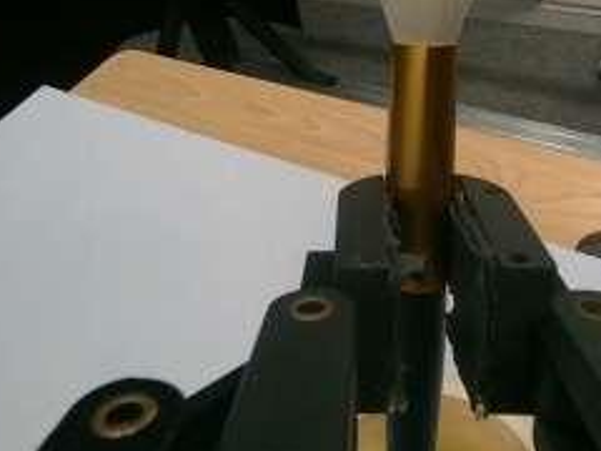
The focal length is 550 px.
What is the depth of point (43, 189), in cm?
44.9
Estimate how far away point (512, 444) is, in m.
0.200
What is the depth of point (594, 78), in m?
1.347
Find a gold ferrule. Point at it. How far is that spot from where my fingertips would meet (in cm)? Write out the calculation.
Where the fingertips would meet: pixel (412, 231), depth ≈ 11.2 cm
Gold ferrule: pixel (419, 161), depth ≈ 9.1 cm
Ahead = object depth − fingertip depth = 9.1 − 11.2 = -2.1 cm
Right of the fingertips ≈ -0.1 cm
Down from the fingertips ≈ -1.3 cm
Straight-line distance = √(ahead² + right² + down²) = √((-2.1)² + (-0.1)² + (-1.3)²) = 2.5 cm
